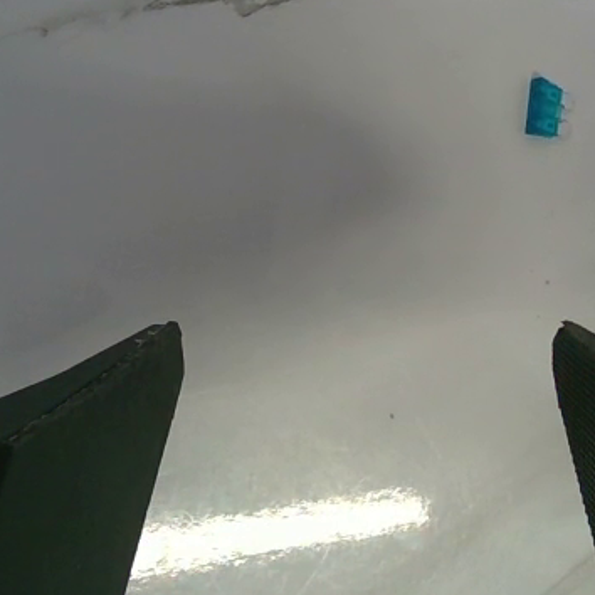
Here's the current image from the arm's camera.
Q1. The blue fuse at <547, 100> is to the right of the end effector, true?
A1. yes

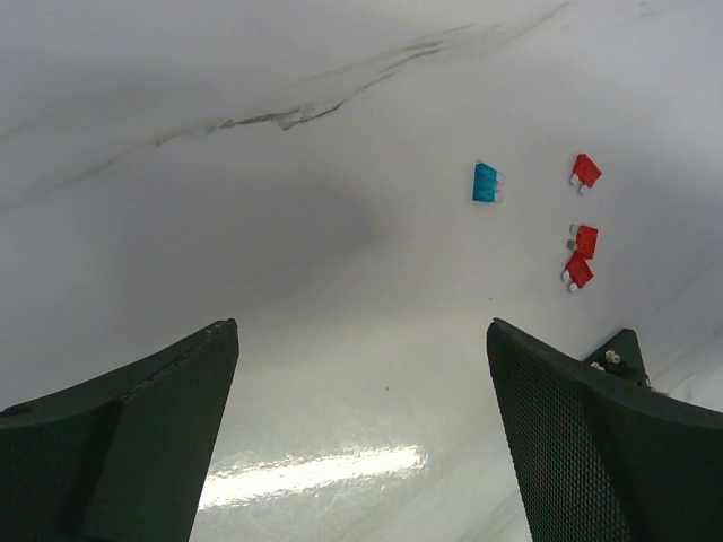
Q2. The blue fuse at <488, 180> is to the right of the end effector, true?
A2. yes

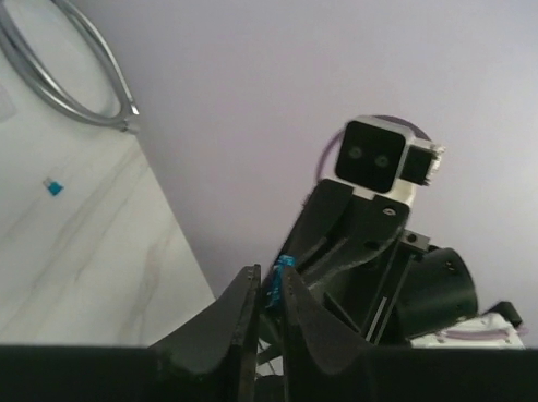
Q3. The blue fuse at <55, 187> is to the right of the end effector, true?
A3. no

